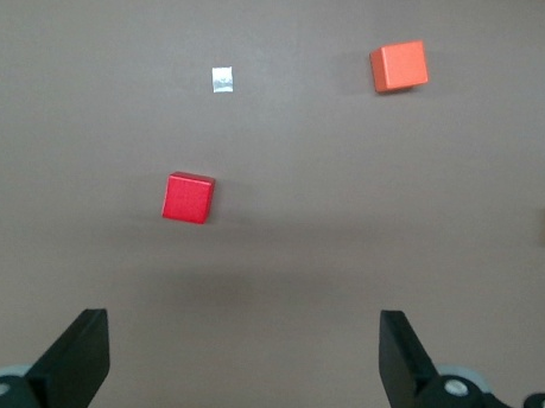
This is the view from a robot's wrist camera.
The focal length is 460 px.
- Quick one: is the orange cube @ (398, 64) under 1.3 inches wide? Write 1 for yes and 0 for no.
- 0
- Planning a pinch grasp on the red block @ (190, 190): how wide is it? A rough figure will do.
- Around 2 inches
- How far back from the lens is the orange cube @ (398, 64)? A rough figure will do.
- Around 21 inches
